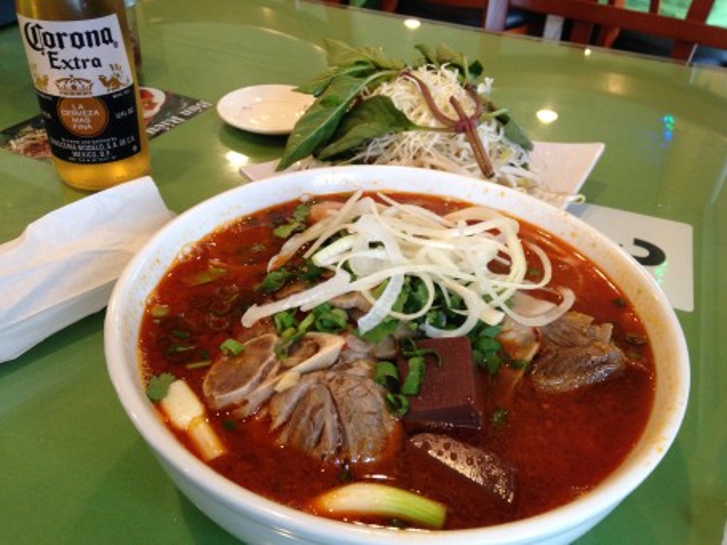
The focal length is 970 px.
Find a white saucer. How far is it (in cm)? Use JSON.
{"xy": [264, 107], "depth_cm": 68.2}
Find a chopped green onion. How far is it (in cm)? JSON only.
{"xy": [382, 504], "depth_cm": 34.7}
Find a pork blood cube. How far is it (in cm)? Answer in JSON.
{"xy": [446, 387], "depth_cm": 37.4}
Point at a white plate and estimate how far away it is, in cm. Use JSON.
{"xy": [544, 162], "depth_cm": 61.2}
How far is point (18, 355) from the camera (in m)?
0.44
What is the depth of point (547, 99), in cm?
72.9
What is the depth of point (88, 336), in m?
0.46
